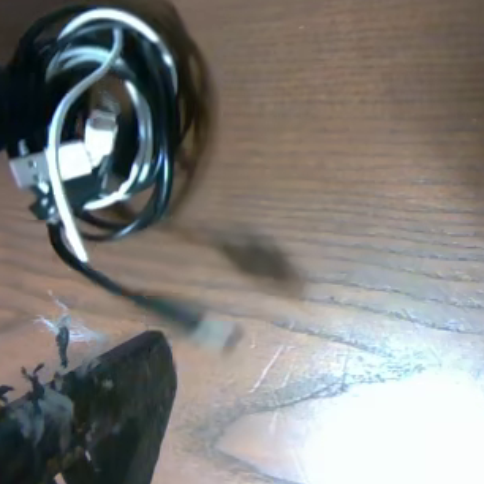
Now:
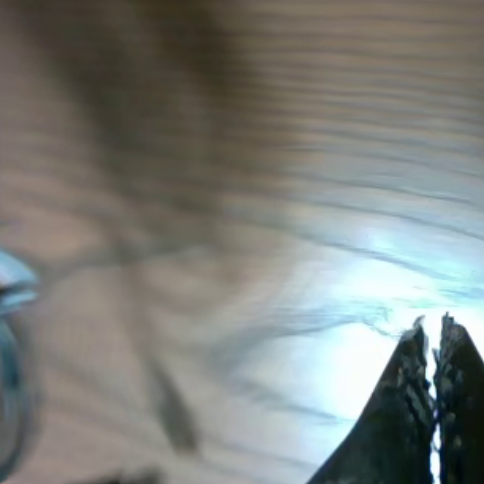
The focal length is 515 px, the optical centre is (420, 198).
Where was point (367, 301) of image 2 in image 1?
[328, 378]
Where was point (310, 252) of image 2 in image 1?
[282, 338]
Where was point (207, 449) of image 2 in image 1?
out of view
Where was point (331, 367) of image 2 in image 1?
[299, 439]
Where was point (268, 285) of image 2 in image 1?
[247, 368]
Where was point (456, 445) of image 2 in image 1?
on the gripper
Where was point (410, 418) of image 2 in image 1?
on the gripper
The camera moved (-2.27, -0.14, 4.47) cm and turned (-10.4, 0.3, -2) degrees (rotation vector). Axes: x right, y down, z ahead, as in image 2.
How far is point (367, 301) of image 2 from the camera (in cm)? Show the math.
Same point in image 1: (328, 378)
Lens distortion: small
Without the rotation = (328, 378) rotated by (10.4, -0.3, 2) degrees = (325, 275)
Parallax in x = 325 − 367 = -42 px
Pixels from centre = 325 − 420 = -95 px
Depth = (focal length × move right − pixels from centre × move ahead) ÷ parallax = (515 × (-2.27) − (-95) × 4.47) ÷ (-42) = (-1169.05 − (-424.65)) ÷ (-42) = -744.4 ÷ (-42) = 17.7 cm
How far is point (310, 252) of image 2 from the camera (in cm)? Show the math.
Same point in image 1: (282, 338)
Lens distortion: small
Without the rotation = (282, 338) rotated by (10.4, -0.3, 2) degrees = (280, 237)
Parallax in x = 280 − 310 = -30 px
Pixels from centre = 280 − 420 = -140 px
Depth = (focal length × move right − pixels from centre × move ahead) ÷ parallax = (515 × (-2.27) − (-140) × 4.47) ÷ (-30) = (-1169.05 − (-625.8)) ÷ (-30) = -543.25 ÷ (-30) = 18.1 cm
